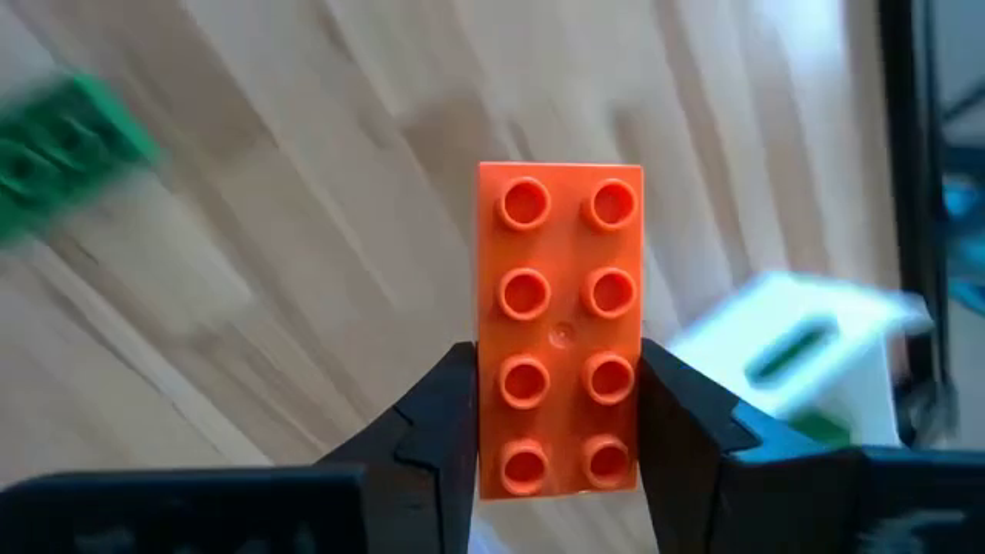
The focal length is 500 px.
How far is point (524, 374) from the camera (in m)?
0.093
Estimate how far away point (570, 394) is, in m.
0.094
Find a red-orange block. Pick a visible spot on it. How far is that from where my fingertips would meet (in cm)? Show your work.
Where the fingertips would meet: pixel (549, 363), depth ≈ 10.9 cm
Red-orange block: pixel (559, 233), depth ≈ 9.3 cm
Forward = object depth − fingertip depth = 9.3 − 10.9 = -1.6 cm
Right of the fingertips ≈ 0.0 cm
Down from the fingertips ≈ -2.7 cm
Total distance = √(forward² + right² + down²) = √((-1.6)² + 0.0² + (-2.7)²) = 3.1 cm
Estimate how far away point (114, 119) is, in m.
0.159
